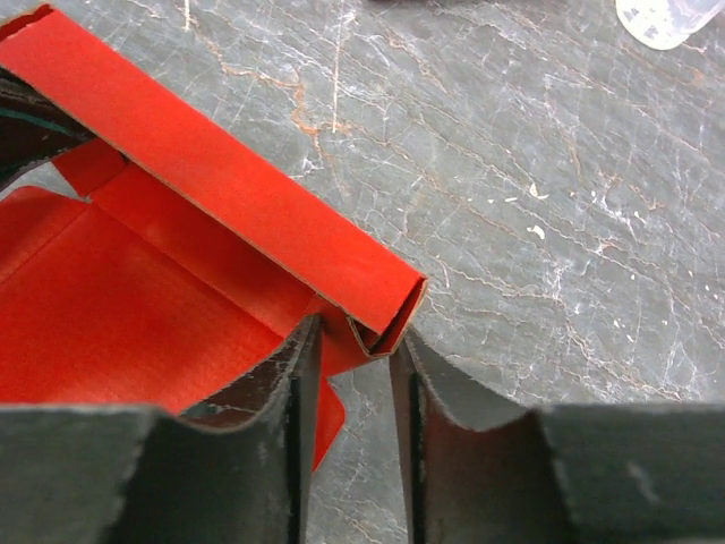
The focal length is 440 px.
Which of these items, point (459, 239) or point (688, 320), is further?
point (688, 320)

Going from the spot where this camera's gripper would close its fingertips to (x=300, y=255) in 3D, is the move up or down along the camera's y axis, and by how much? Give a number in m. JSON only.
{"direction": "up", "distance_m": 0.022}

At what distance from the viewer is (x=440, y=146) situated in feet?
0.79

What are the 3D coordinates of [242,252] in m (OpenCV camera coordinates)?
(-0.050, -0.009, 0.188)

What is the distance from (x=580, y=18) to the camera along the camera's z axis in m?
0.31

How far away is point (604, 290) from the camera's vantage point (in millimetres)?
241

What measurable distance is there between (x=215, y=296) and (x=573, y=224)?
0.20m

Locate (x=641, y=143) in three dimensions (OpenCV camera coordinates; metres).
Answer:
(0.183, -0.084, 0.286)

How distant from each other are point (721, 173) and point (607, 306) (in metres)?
0.15

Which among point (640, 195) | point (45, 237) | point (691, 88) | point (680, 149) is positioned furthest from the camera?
point (691, 88)

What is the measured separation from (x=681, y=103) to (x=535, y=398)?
0.25m

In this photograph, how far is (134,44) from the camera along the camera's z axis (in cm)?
20.9

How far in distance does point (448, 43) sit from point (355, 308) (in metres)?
0.22

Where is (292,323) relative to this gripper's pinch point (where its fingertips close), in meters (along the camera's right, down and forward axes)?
(-0.026, 0.003, 0.037)

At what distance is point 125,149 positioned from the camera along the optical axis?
0.355ft

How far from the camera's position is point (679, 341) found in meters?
0.24

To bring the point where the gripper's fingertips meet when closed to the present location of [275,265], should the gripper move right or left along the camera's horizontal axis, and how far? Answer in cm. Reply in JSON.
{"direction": "left", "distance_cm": 3.4}

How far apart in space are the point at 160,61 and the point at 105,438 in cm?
22.4

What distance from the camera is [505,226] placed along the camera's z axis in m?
0.24

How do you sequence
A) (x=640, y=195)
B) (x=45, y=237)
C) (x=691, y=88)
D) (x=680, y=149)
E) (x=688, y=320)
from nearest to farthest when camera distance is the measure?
(x=45, y=237)
(x=688, y=320)
(x=640, y=195)
(x=680, y=149)
(x=691, y=88)

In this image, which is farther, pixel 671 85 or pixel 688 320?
pixel 671 85

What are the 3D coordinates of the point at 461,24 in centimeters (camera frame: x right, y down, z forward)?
(6.3, -15.4, 27.3)

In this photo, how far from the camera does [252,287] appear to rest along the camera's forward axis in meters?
0.19

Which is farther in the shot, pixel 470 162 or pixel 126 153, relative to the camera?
pixel 470 162

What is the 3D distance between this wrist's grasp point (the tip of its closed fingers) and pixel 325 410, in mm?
51

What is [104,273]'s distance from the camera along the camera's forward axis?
0.566 feet

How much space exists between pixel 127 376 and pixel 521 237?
196mm
